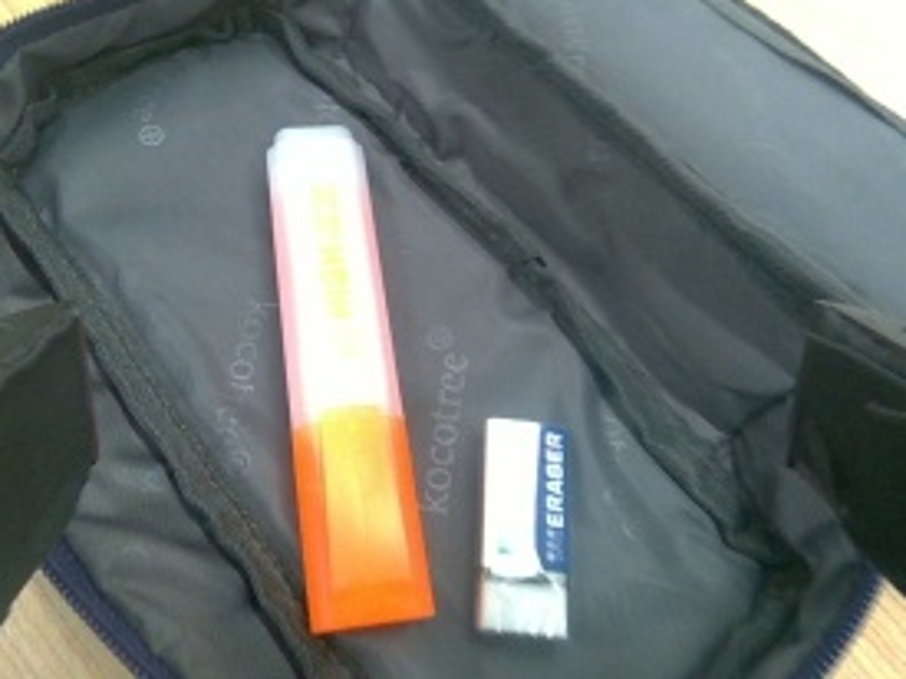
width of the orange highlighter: 2.4 cm
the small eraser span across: 1.7 cm
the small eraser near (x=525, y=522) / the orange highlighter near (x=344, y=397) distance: 4.6 cm
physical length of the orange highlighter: 11.6 cm
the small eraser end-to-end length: 4.3 cm
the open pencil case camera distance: 16.0 cm
